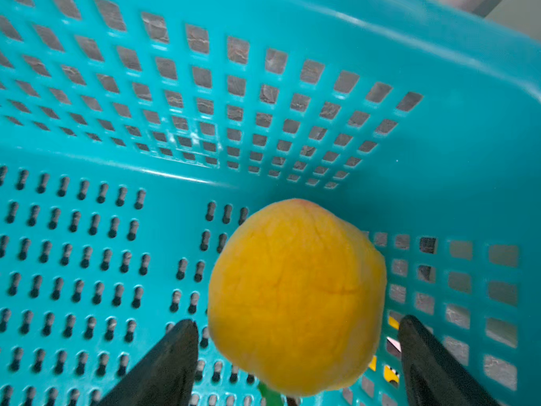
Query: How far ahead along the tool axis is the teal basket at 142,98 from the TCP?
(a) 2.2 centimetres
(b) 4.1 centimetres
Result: b
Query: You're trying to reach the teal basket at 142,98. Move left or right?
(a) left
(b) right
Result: a
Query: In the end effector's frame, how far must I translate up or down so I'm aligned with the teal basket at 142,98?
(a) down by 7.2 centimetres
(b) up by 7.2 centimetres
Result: b
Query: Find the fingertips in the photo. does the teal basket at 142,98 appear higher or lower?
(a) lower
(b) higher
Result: b
